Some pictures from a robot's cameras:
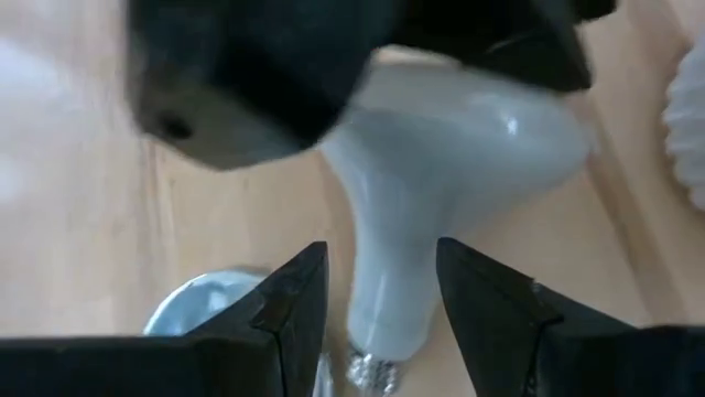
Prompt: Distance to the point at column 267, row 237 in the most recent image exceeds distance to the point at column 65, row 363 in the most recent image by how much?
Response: About 6.0 in.

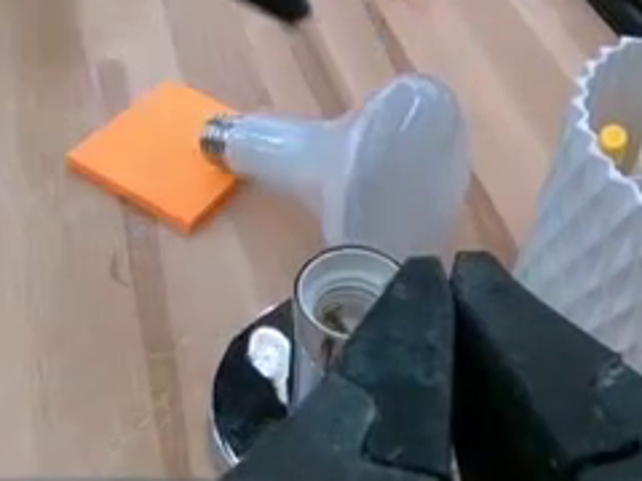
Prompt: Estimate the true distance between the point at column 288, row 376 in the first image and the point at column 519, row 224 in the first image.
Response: About 5.2 in.

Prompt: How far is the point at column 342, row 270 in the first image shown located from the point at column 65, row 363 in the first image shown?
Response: About 5.6 in.

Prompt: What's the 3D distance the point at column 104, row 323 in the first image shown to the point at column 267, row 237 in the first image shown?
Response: About 4.3 in.

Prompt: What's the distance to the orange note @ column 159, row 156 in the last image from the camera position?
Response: About 16.7 in.

